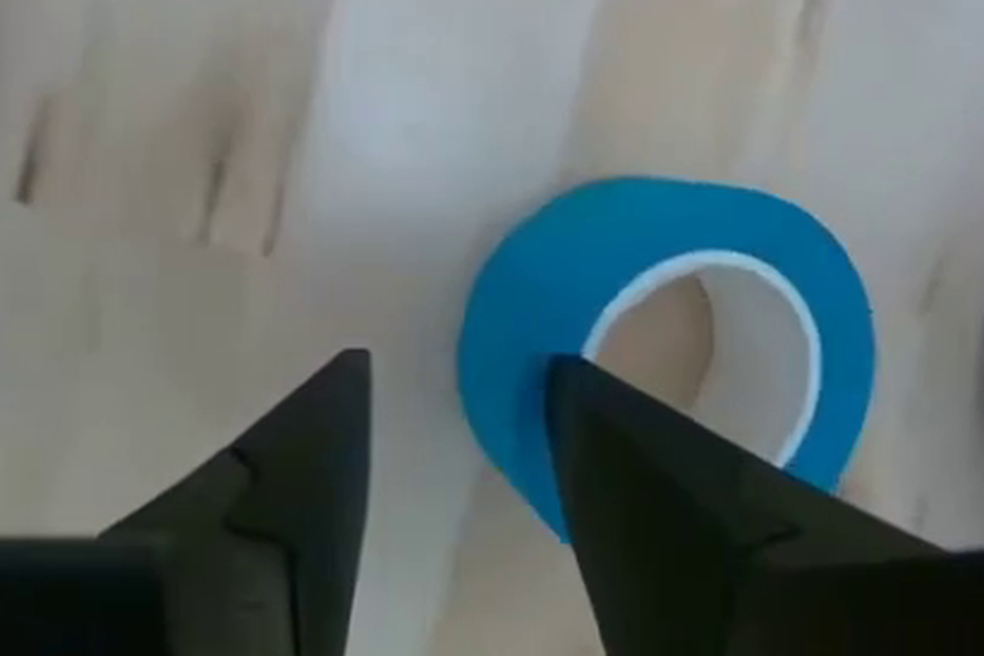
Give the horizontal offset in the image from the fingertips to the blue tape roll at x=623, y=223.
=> The left/right gap between the gripper fingers and the blue tape roll at x=623, y=223 measures 1.0 in right.
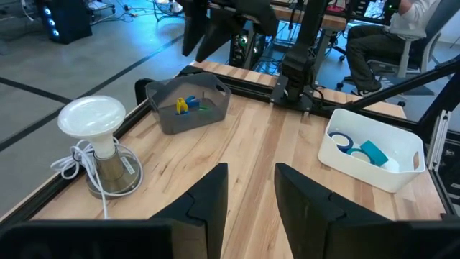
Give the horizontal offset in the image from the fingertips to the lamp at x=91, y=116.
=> The left/right gap between the gripper fingers and the lamp at x=91, y=116 measures 8.8 in left.
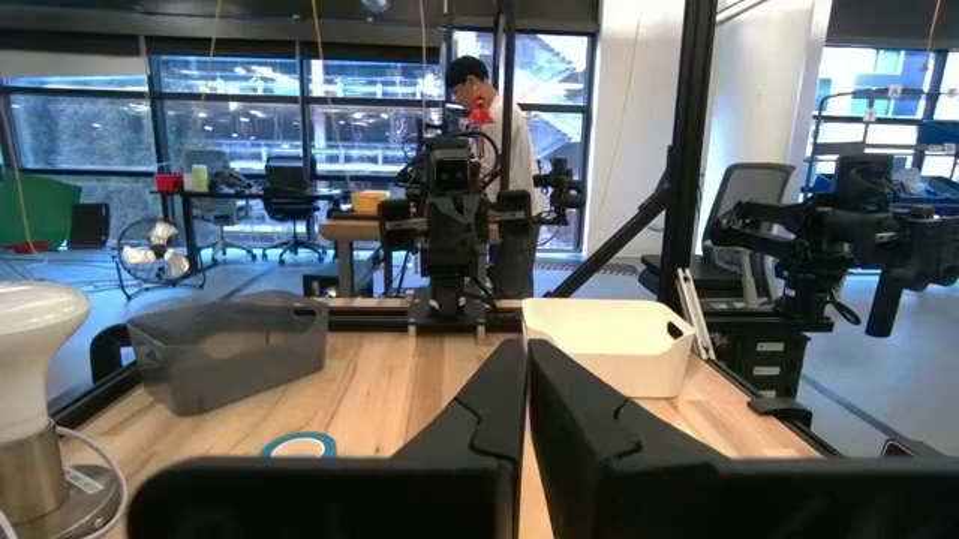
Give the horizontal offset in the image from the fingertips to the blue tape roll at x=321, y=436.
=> The left/right gap between the gripper fingers and the blue tape roll at x=321, y=436 measures 6.5 in left.
